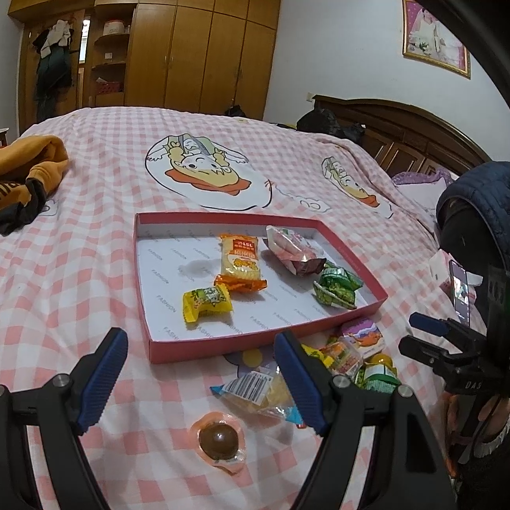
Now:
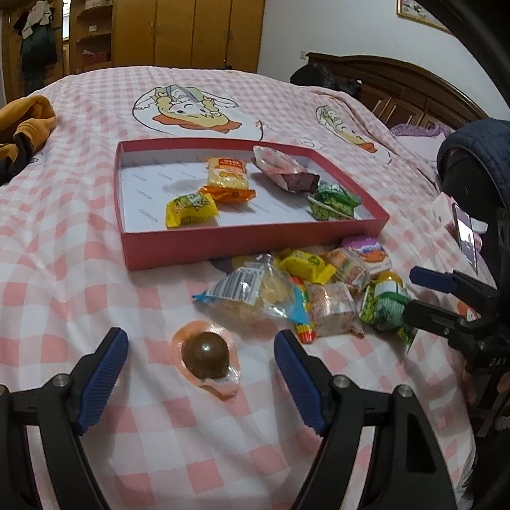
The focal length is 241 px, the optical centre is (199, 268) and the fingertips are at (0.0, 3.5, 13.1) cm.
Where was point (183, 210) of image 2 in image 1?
[201, 306]
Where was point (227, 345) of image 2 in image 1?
[237, 432]
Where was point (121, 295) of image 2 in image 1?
[146, 390]
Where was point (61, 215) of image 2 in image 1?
[81, 294]
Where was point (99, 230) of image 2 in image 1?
[120, 318]
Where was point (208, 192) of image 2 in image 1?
[223, 282]
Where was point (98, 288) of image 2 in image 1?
[124, 382]
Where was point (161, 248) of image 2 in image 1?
[181, 348]
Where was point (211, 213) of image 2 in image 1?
[227, 309]
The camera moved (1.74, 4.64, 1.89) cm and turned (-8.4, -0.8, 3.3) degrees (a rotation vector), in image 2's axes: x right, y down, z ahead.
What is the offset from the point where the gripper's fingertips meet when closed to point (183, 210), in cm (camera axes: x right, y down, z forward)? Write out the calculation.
Match in image 1: (201, 306)
Lens distortion: small
Corrected for the turn = (201, 306) rotated by (8.4, 0.8, -3.3) degrees = (205, 270)
Parallax in y = 270 − 210 = 60 px
Pixels from centre = 270 − 268 = 2 px
Depth = (focal length × move down − pixels from centre × move ahead) / parallax = (241 × 4.64 − 2 × 1.89) / 60 = (1118.24 − 3.78) / 60 = 1114.46 / 60 = 18.6 cm
Right of the camera = (x − centre x) × depth / focal length = (183 − 199) × 18.6 / 241 = -1.2 cm
Down from the camera = (y − centre y) × depth / focal length = (210 − 268) × 18.6 / 241 = -4.5 cm
From the fingertips = (right, down, depth) − fingertips = (-1.2, -4.5, 18.6) − (0.0, 3.5, 13.1) = (-1.2, -8.0, 5.5) cm
Between the fingers? no
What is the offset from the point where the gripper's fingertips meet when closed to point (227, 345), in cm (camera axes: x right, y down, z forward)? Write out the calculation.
Match in image 1: (237, 432)
Lens distortion: too large to triangulate
Depth ≈ 13.4 cm
Right of the camera ≈ 1.7 cm
Down from the camera ≈ 4.5 cm
From the fingertips = (right, down, depth) − fingertips = (1.7, 4.5, 13.4) − (0.0, 3.5, 13.1) = (1.7, 1.0, 0.3) cm
Between the fingers? maybe
